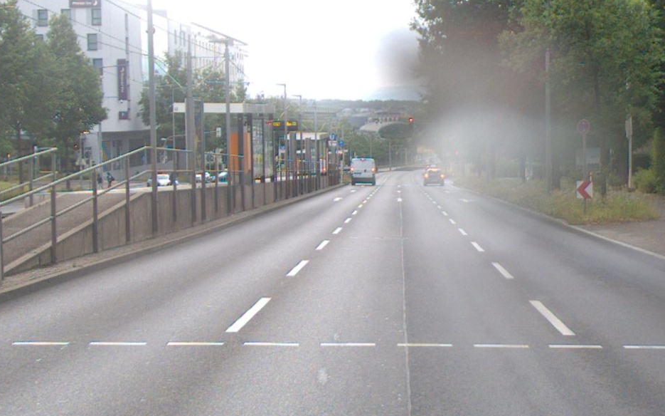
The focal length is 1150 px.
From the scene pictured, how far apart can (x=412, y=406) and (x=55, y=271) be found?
10008 mm

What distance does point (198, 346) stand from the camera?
1043 cm

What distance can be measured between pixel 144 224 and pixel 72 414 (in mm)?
16513

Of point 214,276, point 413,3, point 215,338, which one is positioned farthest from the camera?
point 413,3

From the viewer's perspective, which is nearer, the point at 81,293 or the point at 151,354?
the point at 151,354

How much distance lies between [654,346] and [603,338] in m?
0.66

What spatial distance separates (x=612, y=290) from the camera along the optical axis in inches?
604

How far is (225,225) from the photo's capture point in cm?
3055

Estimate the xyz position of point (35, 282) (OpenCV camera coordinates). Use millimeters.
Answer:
(-3828, 912, 15239)

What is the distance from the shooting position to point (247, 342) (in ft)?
35.3

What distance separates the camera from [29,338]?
11.1m

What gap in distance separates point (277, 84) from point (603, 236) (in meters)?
28.1

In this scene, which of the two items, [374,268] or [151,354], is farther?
[374,268]

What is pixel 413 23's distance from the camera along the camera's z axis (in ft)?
156

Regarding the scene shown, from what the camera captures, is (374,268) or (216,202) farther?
(216,202)

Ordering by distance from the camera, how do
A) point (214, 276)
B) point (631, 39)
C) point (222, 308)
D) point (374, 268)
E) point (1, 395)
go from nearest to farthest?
1. point (1, 395)
2. point (222, 308)
3. point (214, 276)
4. point (374, 268)
5. point (631, 39)

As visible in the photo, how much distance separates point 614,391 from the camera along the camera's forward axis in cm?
821

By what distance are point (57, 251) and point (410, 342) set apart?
28.9 feet

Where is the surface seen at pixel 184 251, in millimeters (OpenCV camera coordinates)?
(-2853, 791, 22637)

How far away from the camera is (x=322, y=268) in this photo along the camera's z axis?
18.8 m

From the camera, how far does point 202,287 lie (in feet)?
51.1

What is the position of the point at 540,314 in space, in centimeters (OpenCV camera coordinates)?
(231, 113, 1264)

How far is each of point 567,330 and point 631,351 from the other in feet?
4.46
